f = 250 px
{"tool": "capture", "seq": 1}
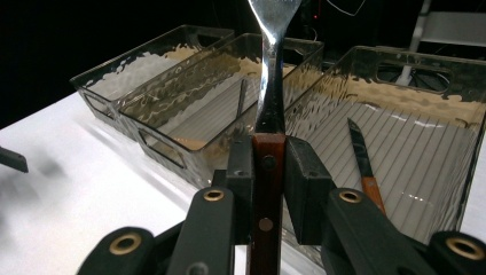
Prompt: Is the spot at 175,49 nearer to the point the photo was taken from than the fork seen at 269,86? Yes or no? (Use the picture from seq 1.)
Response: no

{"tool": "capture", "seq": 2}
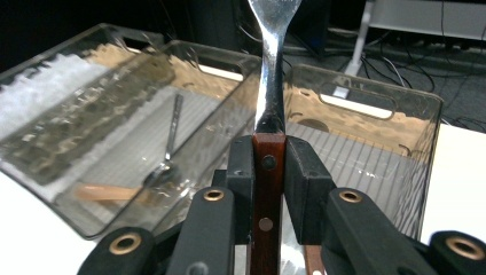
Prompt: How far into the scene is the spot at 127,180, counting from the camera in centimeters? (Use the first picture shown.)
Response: 32.4 cm

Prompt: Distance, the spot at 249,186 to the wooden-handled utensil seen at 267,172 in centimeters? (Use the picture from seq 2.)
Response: 1.7 cm

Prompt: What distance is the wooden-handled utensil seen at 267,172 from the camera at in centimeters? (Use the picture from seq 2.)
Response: 8.5 cm

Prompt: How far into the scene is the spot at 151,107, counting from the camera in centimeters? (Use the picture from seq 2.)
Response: 37.7 cm

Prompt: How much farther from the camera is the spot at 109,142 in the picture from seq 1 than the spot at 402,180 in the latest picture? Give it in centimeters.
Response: 13.4 cm

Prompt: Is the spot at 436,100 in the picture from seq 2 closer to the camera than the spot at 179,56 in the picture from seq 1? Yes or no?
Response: yes

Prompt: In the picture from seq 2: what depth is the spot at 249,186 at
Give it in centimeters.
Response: 7.0 cm

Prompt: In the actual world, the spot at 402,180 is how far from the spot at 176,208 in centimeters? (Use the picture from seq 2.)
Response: 23.7 cm

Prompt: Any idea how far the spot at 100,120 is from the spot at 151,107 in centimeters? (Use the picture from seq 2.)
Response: 7.6 cm

